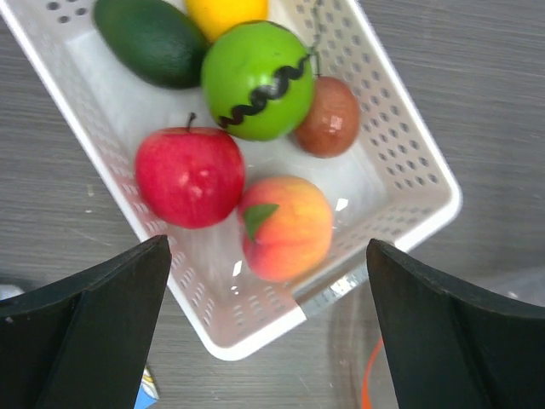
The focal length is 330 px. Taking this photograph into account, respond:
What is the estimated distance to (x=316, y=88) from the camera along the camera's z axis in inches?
10.34

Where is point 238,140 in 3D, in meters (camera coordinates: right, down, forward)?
(-0.030, -0.059, 0.299)

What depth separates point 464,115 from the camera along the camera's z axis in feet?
1.114

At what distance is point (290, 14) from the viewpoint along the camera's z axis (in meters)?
0.303

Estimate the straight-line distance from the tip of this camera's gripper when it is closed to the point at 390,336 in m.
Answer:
0.062

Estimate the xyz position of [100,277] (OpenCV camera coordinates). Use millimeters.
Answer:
(-49, 20, 95)

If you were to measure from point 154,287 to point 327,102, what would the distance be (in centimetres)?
19.5

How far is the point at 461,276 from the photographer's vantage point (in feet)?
1.093

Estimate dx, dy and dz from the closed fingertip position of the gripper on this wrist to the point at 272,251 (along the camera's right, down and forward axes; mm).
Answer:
(2, 14, 79)

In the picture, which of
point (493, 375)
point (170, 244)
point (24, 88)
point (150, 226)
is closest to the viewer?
point (493, 375)

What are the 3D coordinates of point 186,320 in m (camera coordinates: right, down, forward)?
(-0.075, 0.100, 0.289)

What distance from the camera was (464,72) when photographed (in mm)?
341

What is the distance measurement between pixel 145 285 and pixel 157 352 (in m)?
0.198

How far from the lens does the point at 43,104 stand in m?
0.276

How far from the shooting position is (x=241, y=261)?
29.6cm

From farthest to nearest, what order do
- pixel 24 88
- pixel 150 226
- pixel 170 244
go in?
pixel 24 88 → pixel 170 244 → pixel 150 226

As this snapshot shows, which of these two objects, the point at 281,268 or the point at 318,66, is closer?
the point at 281,268

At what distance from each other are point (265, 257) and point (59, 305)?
166 mm

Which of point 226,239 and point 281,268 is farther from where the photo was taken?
point 226,239

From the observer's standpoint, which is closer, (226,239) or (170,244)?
(170,244)

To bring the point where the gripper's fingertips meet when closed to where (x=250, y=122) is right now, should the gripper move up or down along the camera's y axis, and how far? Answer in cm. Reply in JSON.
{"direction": "up", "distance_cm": 7.4}

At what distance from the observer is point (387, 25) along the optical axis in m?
0.329

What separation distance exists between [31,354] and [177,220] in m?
0.171

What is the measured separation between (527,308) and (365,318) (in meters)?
0.257

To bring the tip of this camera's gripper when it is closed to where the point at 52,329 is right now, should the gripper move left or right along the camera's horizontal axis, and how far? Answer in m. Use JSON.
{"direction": "left", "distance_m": 0.044}

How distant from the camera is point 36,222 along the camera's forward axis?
0.272 metres

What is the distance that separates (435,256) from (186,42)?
0.967 feet
